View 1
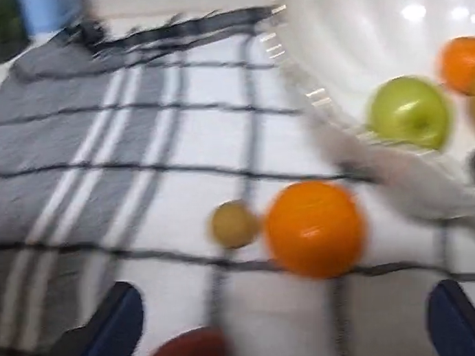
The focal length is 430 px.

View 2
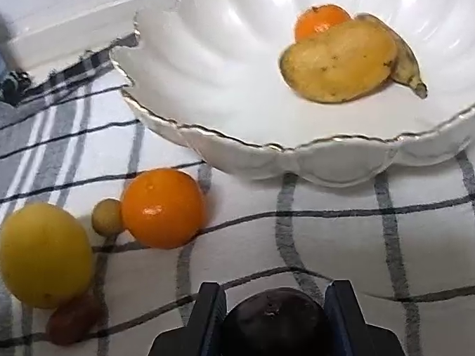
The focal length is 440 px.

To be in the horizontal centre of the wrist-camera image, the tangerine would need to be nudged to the right.
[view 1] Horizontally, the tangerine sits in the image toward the right.
